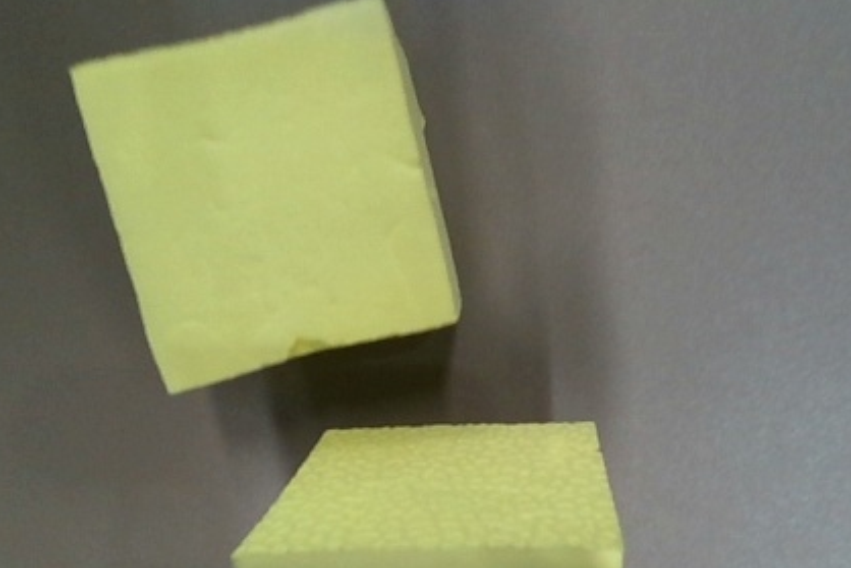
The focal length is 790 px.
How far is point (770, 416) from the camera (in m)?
0.205
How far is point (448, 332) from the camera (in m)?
0.211
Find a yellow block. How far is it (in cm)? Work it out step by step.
Location: (261, 153)
Edge pixels: (231, 34), (308, 350)
Span in pixels = sqrt((308 - 231)^2 + (350 - 34)^2) = 325 px
Real span: about 6.1 cm
Distance = focal length * real span / span in pixels = 790 * 6.1 / 325 = 14.8 cm
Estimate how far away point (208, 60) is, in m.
0.146
